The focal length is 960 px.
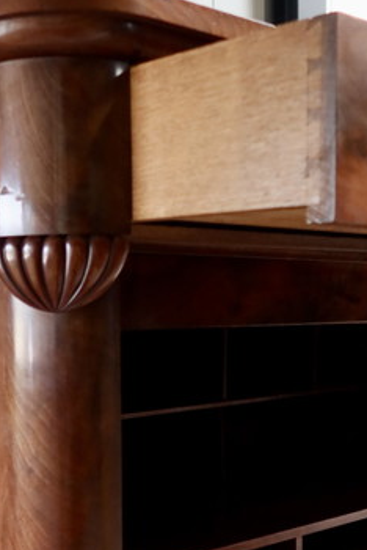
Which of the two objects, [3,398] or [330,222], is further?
[3,398]

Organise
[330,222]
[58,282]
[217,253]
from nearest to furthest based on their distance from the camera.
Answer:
[330,222] < [58,282] < [217,253]

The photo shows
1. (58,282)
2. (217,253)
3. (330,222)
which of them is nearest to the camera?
(330,222)

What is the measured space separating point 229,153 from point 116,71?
15cm

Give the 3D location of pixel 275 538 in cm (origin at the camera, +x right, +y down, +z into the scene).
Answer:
(10, 29, 105)

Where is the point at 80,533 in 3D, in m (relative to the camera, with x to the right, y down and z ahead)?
(-0.08, 0.21, 0.77)

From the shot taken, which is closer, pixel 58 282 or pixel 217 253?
pixel 58 282

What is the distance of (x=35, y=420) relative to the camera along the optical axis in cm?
77

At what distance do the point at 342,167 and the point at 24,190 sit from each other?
0.26 meters

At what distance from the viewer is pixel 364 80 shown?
0.64m

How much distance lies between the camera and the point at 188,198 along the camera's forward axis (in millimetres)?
705

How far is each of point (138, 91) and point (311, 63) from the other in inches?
6.9

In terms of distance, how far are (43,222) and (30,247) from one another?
0.02 m

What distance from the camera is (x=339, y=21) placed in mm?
613

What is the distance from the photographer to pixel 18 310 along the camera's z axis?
779 millimetres

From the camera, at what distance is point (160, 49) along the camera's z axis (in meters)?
0.77

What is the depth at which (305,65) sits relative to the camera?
2.06 ft

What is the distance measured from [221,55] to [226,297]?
33 centimetres

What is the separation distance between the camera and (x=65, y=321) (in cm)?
77

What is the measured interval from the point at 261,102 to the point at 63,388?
0.92ft

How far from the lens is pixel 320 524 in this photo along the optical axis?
1115 millimetres

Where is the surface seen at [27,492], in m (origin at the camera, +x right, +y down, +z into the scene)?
(-0.13, 0.18, 0.77)
